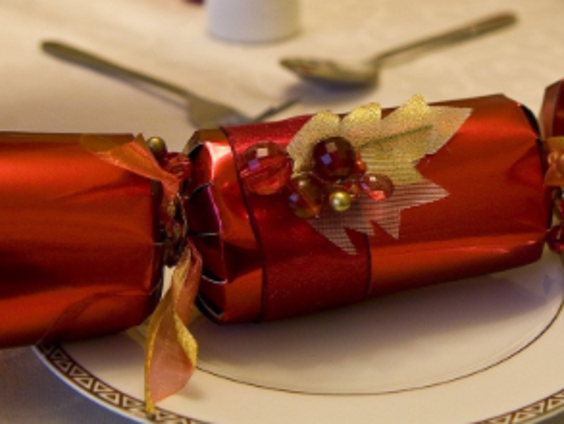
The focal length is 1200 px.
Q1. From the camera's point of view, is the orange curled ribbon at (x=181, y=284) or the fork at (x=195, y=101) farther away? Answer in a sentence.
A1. In this photo, of the fork at (x=195, y=101) and the orange curled ribbon at (x=181, y=284), the more distant one is the fork.

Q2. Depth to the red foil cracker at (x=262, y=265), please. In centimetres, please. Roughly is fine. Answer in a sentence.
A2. The camera is separated from the red foil cracker at (x=262, y=265) by 31 cm.

